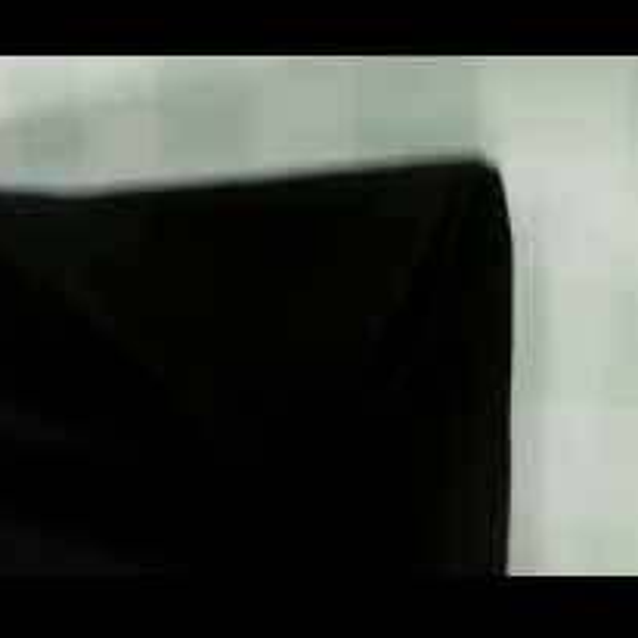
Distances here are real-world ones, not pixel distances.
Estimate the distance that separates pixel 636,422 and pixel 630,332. 2.8 cm.
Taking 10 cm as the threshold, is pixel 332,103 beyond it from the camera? Yes.
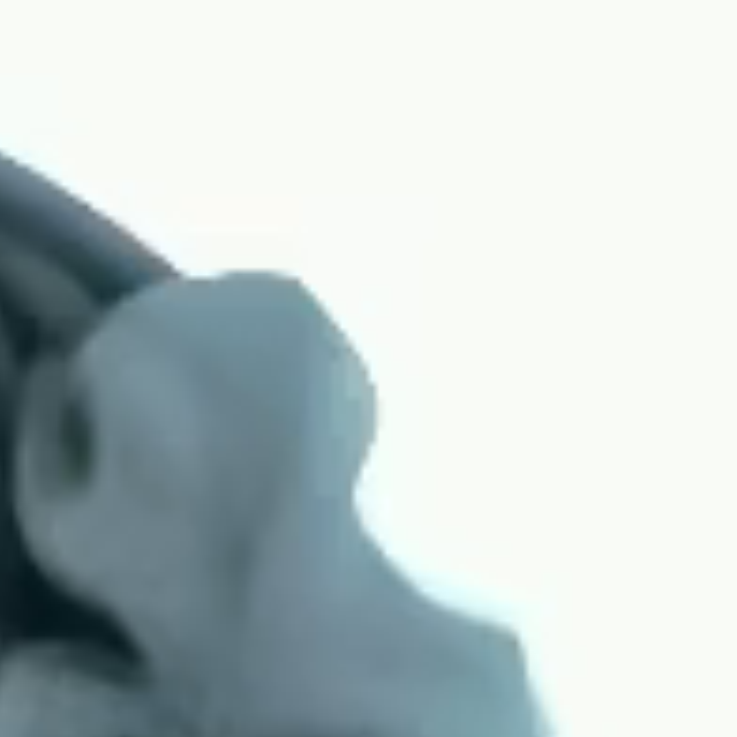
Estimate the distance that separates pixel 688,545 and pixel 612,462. 3.0 cm.
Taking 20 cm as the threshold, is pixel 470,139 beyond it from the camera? Yes.
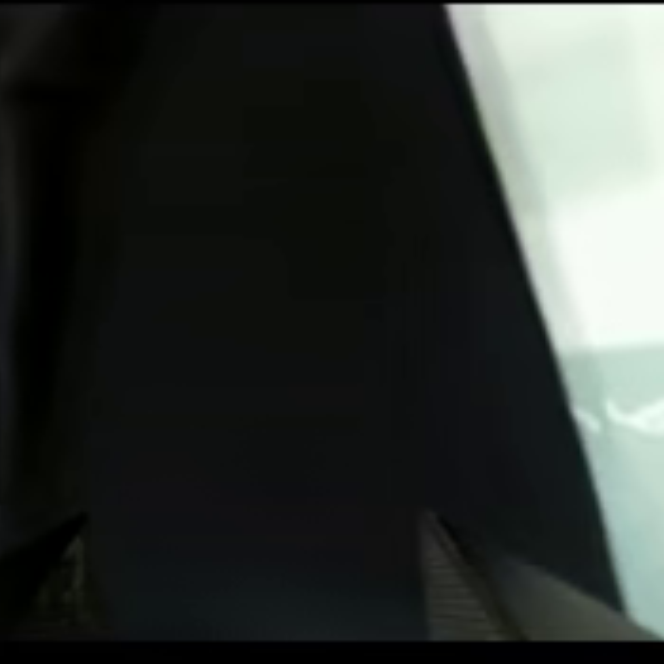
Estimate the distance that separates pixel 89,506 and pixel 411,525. 12.2 cm.
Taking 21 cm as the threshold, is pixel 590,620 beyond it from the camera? No.
